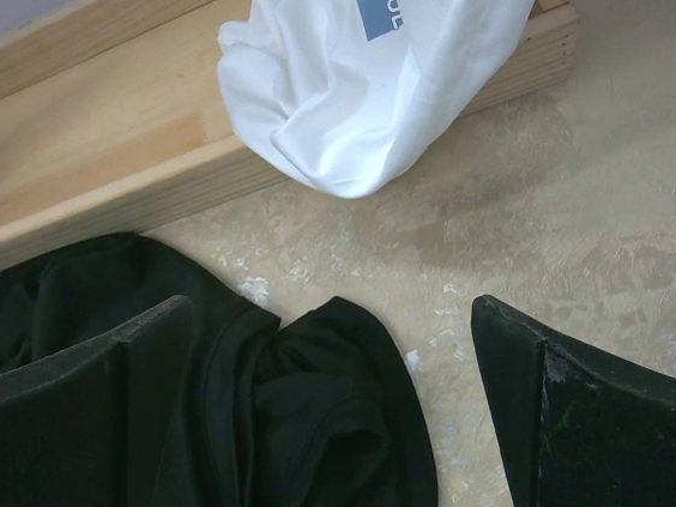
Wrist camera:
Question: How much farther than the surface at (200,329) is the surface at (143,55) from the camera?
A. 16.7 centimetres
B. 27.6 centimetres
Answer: A

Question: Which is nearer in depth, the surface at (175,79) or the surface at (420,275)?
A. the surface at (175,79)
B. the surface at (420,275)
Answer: B

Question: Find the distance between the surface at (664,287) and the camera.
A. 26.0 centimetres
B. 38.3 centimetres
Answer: A

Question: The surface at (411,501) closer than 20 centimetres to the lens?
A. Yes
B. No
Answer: B

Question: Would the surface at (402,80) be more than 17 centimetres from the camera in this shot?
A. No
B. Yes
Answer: B

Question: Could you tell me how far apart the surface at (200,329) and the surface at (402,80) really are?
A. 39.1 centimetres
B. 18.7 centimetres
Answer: B

